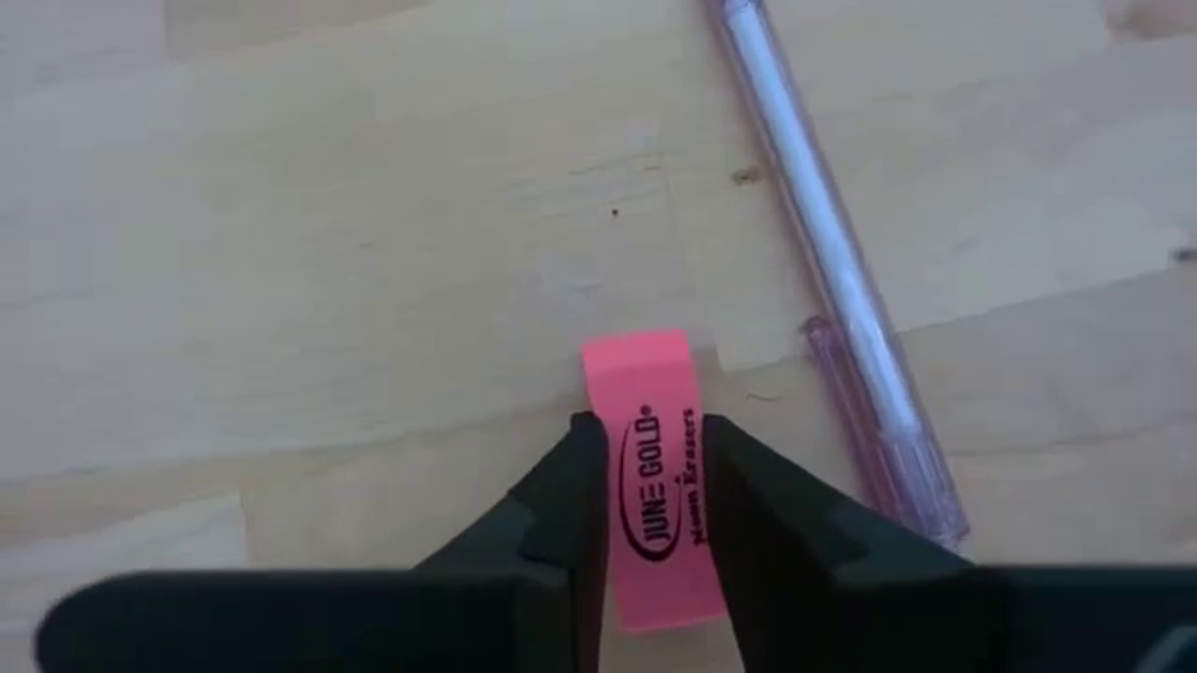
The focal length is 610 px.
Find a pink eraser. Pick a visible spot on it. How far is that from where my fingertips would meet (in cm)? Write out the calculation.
Where the fingertips would meet: at (659, 447), depth ≈ 11.0 cm
Pink eraser: at (642, 380), depth ≈ 9.6 cm
Ahead = object depth − fingertip depth = 9.6 − 11.0 = -1.4 cm
Right of the fingertips ≈ -0.4 cm
Down from the fingertips ≈ -1.3 cm
Total distance = √(ahead² + right² + down²) = √((-1.4)² + (-0.4)² + (-1.3)²) = 2.0 cm
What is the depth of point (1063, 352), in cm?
10.8
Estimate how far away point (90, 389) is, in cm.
10.9
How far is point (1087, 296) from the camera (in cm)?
11.0
